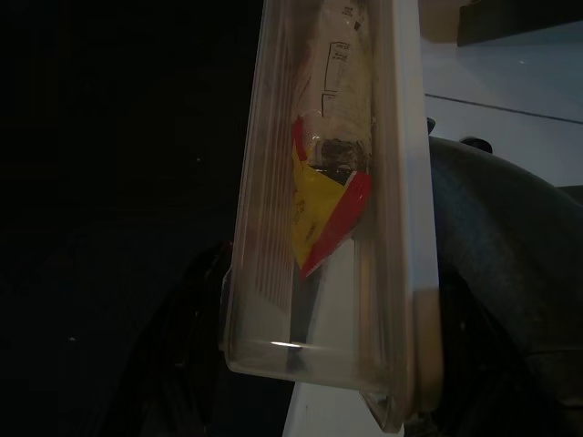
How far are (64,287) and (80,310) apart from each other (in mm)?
24

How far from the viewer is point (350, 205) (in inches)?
4.65

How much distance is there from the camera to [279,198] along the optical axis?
13.1cm

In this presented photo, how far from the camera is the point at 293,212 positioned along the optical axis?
0.415 feet

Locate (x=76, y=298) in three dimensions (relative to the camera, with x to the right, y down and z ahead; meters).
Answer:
(-0.173, 0.062, 0.282)

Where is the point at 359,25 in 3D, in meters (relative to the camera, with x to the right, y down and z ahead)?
(0.023, -0.075, 0.143)

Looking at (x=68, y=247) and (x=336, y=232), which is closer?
(x=336, y=232)

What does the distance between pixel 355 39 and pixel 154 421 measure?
5.40 inches

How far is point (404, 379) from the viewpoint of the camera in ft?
0.27

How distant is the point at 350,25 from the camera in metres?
0.14

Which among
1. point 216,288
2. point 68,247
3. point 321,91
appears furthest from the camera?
point 68,247

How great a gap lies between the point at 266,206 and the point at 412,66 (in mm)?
66

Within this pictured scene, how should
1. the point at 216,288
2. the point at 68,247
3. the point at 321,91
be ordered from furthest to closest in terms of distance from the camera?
1. the point at 68,247
2. the point at 321,91
3. the point at 216,288

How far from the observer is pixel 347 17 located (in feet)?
0.47

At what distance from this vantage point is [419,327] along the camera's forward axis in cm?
8.4

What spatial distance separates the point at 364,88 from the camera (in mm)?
134

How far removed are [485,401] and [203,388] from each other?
0.06m

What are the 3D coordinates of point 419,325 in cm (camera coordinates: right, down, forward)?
(2.8, 2.4, 8.4)

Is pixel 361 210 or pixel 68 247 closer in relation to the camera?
pixel 361 210

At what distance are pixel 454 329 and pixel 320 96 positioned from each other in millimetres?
87

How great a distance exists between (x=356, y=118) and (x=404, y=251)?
0.06 meters

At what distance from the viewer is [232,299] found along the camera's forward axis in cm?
10.0

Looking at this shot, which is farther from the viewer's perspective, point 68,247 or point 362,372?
point 68,247
